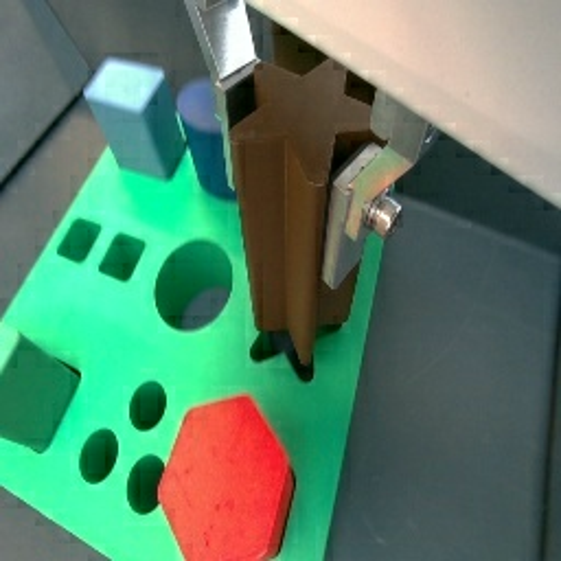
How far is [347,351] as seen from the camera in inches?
7.80

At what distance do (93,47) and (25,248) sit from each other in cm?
19.1

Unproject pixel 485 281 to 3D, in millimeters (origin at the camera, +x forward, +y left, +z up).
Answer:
(262, -163, -1)

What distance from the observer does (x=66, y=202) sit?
33.4 centimetres

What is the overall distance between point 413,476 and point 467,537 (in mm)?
37

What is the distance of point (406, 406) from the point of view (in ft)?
0.761

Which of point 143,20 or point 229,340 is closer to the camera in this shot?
point 229,340

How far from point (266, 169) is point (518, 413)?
214mm

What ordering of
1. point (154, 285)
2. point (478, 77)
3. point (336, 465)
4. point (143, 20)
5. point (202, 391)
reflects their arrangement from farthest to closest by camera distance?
point (143, 20), point (154, 285), point (202, 391), point (336, 465), point (478, 77)

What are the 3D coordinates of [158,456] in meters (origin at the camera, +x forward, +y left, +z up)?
(0.185, 0.063, -0.072)

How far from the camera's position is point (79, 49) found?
0.396 meters

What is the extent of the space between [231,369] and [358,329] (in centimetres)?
7.7

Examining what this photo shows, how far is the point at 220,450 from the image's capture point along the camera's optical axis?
134mm

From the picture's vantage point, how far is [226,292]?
0.276 meters

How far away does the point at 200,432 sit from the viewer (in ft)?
0.449

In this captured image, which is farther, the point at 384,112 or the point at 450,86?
the point at 384,112

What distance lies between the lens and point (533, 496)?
0.674 feet

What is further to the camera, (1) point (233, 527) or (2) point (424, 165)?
(2) point (424, 165)

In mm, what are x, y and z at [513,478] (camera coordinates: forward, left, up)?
(210, -148, -92)

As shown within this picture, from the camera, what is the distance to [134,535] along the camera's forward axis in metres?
0.171

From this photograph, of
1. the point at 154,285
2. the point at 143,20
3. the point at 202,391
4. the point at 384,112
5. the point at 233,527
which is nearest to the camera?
the point at 384,112

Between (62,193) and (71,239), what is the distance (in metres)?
0.107

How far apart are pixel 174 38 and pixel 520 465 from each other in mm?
378
